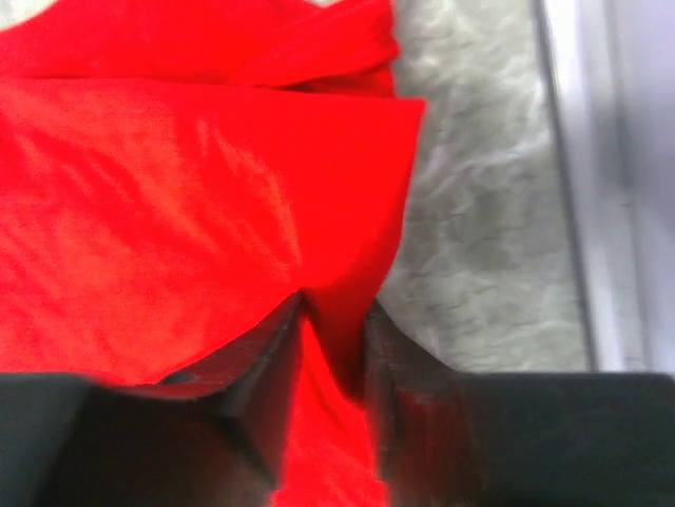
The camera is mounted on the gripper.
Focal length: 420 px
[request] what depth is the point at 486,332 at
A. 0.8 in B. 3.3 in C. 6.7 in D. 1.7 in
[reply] C
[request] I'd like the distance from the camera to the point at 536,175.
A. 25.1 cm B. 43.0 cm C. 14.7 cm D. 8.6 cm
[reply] C
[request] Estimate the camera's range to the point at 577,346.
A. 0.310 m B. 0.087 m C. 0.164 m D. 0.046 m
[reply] C
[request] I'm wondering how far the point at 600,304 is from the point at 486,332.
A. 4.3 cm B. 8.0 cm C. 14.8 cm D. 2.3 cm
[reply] A
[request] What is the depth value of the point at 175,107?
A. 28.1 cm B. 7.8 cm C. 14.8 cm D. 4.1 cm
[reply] C
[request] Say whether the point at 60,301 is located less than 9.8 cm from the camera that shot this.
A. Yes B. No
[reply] B
